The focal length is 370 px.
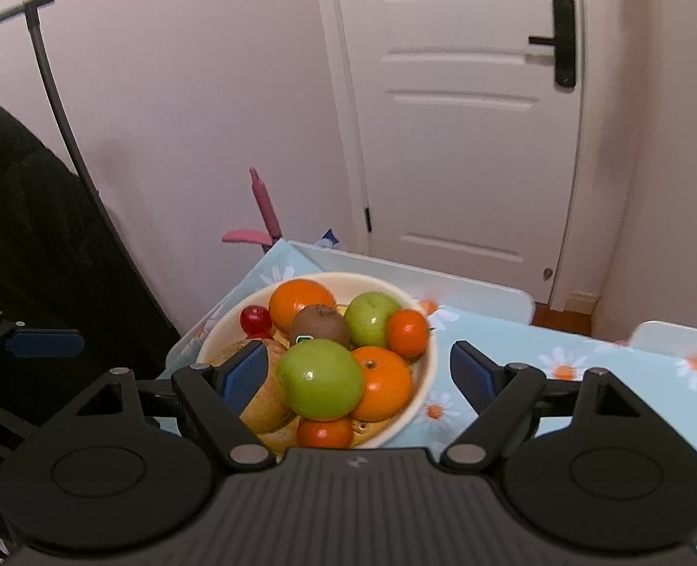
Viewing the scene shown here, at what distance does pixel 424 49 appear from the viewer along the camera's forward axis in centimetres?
94.1

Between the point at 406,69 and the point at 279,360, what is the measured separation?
3.530ft

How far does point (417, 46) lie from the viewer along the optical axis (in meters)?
0.945

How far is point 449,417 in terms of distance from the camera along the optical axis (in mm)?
264

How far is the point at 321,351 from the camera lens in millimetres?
221

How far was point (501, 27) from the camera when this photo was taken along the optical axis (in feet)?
2.574

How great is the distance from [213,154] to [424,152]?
2.275 ft

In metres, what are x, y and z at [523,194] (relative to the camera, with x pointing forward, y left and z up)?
(1.079, -0.570, 0.283)

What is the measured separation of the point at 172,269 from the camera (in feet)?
2.631

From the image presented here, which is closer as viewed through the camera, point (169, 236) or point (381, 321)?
point (381, 321)

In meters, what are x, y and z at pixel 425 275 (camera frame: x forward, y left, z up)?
(0.342, -0.072, 0.007)

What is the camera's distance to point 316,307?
0.284m

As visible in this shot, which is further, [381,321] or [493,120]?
[493,120]

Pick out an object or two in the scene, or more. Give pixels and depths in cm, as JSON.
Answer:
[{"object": "cream bowl", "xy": [422, 390], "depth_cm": 24.8}, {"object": "kiwi", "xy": [319, 326], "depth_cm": 27.4}, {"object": "table", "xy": [616, 358], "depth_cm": 26.1}]

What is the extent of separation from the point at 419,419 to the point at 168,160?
0.741m

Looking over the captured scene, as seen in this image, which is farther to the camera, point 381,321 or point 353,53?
point 353,53

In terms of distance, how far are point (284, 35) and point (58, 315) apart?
0.938 metres

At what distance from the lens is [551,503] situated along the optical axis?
0.042 m
